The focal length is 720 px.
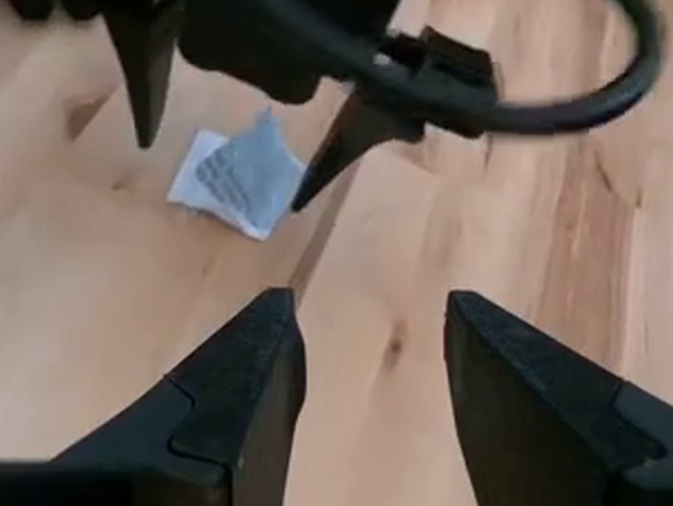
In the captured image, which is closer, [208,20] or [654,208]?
[208,20]

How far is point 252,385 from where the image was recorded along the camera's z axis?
7.4 cm

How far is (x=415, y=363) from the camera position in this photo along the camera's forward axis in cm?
35.1

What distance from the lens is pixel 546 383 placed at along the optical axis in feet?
0.250

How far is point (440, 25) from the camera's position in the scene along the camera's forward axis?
0.481 metres

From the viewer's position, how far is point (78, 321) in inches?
11.80

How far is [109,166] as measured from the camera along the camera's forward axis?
338mm

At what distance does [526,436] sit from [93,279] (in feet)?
0.866

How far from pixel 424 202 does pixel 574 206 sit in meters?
0.107

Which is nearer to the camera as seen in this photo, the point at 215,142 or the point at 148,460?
the point at 148,460

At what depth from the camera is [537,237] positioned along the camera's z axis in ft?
1.380

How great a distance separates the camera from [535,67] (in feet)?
1.633

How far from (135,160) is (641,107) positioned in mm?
371

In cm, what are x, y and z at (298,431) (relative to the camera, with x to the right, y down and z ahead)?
(-1.7, 7.7, 31.4)

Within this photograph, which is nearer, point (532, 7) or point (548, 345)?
point (548, 345)

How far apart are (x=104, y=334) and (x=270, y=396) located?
24.3 centimetres

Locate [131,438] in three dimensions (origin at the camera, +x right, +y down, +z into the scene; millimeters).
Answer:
(-18, 16, 63)

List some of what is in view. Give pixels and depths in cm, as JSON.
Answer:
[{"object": "white paper scrap", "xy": [237, 177], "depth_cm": 35.3}]
